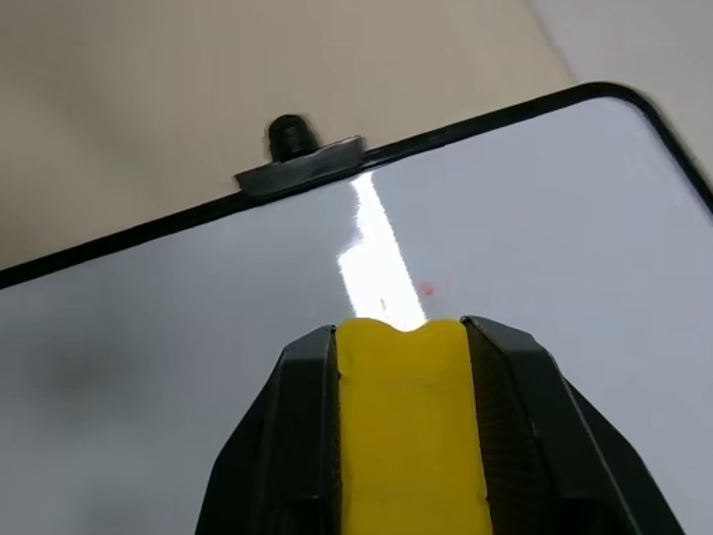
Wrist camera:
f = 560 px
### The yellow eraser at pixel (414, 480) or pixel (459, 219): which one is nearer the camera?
the yellow eraser at pixel (414, 480)

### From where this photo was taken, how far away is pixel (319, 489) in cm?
5.9 cm

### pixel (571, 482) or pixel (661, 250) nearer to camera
pixel (571, 482)

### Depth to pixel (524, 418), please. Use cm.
6.7 cm

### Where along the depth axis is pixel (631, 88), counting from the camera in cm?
14.2 cm

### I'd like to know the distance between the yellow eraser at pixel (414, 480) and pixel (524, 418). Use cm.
1.9 cm

